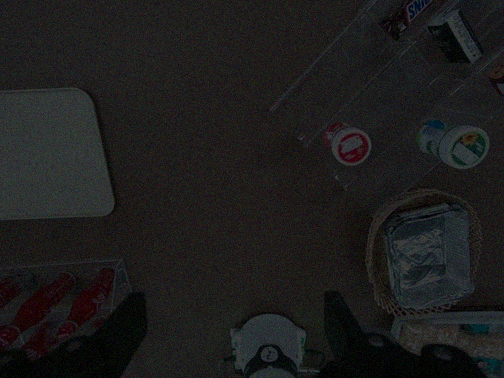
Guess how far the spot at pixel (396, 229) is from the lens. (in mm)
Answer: 584
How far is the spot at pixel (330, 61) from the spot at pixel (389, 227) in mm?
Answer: 324
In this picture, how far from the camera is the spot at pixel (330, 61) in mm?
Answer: 561
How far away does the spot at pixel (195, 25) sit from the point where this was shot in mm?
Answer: 545
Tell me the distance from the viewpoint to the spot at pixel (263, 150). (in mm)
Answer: 615
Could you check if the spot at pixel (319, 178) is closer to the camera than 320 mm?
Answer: No
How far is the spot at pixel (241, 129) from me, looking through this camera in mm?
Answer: 604
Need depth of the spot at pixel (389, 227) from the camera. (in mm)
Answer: 587
